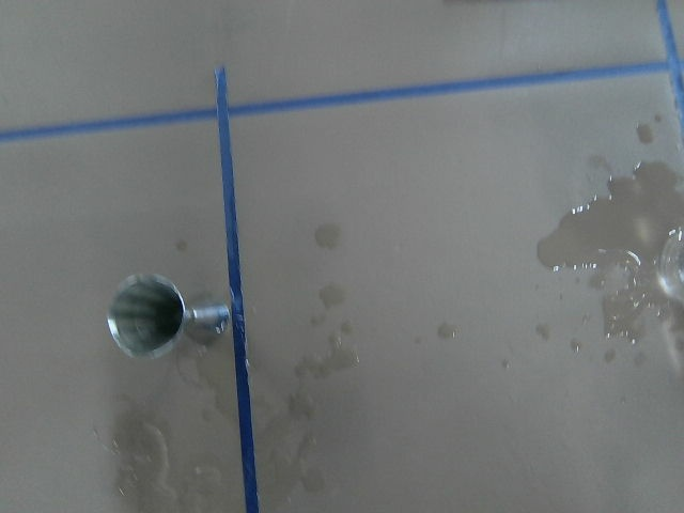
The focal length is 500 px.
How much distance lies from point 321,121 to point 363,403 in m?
0.259

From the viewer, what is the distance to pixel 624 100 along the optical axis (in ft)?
1.486

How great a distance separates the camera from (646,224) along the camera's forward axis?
1.427 ft

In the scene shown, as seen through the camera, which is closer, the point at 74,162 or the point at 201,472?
the point at 201,472

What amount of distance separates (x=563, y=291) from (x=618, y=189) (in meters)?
0.105

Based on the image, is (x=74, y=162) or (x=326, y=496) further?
(x=74, y=162)

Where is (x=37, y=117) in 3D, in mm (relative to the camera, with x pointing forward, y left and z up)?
(485, 298, 139)

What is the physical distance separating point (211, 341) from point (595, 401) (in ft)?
1.087

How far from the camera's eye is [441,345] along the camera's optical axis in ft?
1.405

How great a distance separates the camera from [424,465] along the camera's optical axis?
16.28 inches

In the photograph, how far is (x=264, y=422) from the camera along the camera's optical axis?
1.398 feet

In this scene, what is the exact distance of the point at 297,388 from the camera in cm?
42.9

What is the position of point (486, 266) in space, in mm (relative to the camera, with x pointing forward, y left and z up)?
(437, -127, -6)

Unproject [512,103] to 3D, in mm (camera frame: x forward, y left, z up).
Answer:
(459, -157, 144)

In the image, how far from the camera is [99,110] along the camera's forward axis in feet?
1.582

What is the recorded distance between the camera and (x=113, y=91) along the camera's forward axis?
485mm

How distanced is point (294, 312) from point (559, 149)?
281 mm

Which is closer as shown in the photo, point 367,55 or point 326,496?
point 326,496

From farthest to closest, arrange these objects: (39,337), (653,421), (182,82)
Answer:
(182,82)
(39,337)
(653,421)

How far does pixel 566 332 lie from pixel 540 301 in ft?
0.110

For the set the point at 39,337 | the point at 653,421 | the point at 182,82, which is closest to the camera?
the point at 653,421

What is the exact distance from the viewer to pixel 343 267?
0.444m

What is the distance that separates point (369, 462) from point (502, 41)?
1.309 ft
